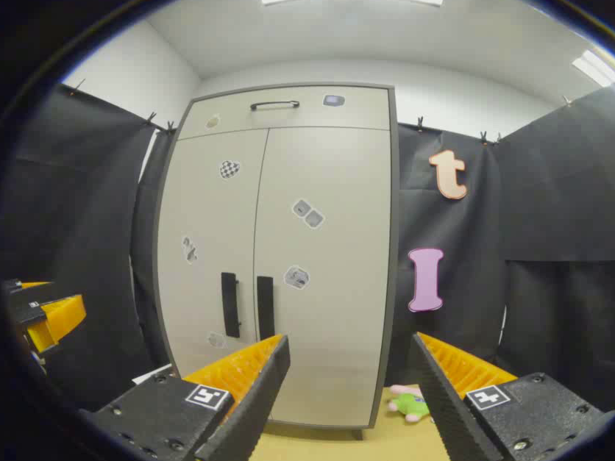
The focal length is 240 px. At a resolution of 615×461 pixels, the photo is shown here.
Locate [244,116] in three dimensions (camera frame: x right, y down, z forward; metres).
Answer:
(-0.149, -0.299, 0.487)

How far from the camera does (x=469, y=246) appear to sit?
102.2 cm

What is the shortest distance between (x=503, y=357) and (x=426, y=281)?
74.2 cm

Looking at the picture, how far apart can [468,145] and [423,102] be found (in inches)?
15.67

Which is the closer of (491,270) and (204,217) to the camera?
(204,217)

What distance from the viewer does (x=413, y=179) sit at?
3.560 ft

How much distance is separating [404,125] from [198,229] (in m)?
1.17

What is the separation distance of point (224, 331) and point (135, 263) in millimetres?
1195

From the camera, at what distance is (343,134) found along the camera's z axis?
0.46 metres

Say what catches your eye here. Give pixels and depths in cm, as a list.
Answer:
- tall beige shoe cabinet (287, 257): 44.6 cm
- dark handle (274, 104): 48.2 cm

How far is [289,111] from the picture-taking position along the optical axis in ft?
1.55

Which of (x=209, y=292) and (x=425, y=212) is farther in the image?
(x=425, y=212)

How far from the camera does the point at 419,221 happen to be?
3.481 ft

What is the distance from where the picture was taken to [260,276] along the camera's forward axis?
17.36 inches

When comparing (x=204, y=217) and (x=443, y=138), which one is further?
(x=443, y=138)

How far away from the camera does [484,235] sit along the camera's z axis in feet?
3.34

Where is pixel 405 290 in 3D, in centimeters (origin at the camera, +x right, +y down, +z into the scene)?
(45.1, 30.6, 101.8)

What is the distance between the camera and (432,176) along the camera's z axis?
1.08m
